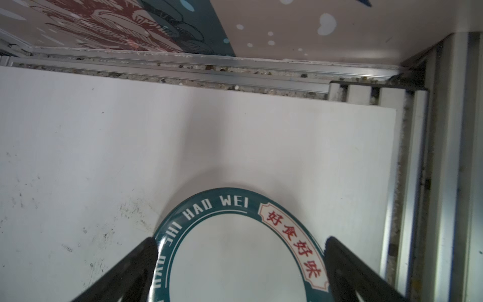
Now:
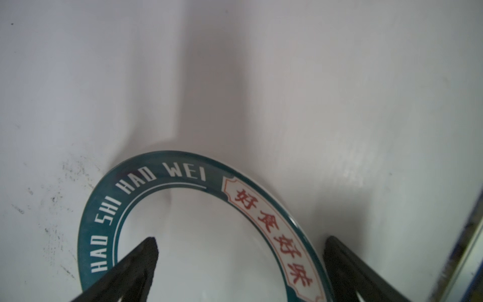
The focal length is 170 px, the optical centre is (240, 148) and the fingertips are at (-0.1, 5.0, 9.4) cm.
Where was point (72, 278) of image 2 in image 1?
out of view
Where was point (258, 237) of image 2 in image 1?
[282, 246]
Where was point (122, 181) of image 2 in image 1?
[188, 210]
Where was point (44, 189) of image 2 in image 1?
[98, 227]
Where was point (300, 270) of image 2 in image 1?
[312, 265]
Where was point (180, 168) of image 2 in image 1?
[231, 199]
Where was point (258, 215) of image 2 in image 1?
[282, 229]
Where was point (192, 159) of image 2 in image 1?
[240, 192]
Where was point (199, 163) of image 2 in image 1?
[245, 195]
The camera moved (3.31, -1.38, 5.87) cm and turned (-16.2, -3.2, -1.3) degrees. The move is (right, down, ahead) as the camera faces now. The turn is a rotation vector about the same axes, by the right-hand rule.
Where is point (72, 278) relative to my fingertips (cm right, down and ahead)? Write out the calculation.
Match in image 1: out of view, so can't triangulate
Estimated depth ≈ 16.5 cm
Right of the camera ≈ -16.4 cm
Down from the camera ≈ 11.8 cm
Offset = (right, down, depth) − fingertips = (-16.4, 11.8, 16.5) − (-0.1, 5.0, 9.4) = (-16.3, 6.8, 7.1) cm
If I closed now, would that point be between the fingertips? no
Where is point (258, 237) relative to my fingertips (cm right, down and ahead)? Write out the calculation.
Match in image 1: (282, 246)
Lens distortion: small
With the camera's turn undone = (282, 246) rotated by (16.2, 3.2, 1.3) degrees = (286, 191)
Parallax in y = 191 − 237 = -46 px
Pixels from centre = 191 − 148 = 43 px
Depth = (focal length × move down − pixels from centre × move ahead) / parallax = (170 × (-1.38) − 43 × 5.87) / (-46) = (-234.6 − 252.41) / (-46) = -487.01 / (-46) = 10.6 cm
Right of the camera ≈ 1.1 cm
Down from the camera ≈ 5.2 cm
Offset = (right, down, depth) − fingertips = (1.1, 5.2, 10.6) − (-0.1, 5.0, 9.4) = (1.2, 0.2, 1.2) cm
If I closed now, would that point be between the fingertips? maybe
